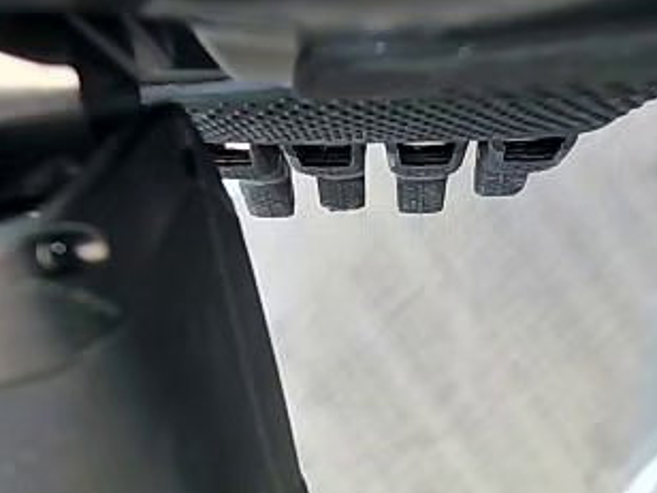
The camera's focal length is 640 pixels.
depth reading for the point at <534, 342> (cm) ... 64.0
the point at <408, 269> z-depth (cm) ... 68.4
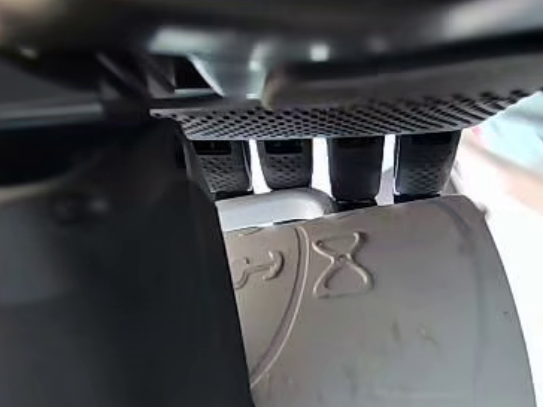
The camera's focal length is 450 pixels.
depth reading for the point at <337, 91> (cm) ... 6.6
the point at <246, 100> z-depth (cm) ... 7.9
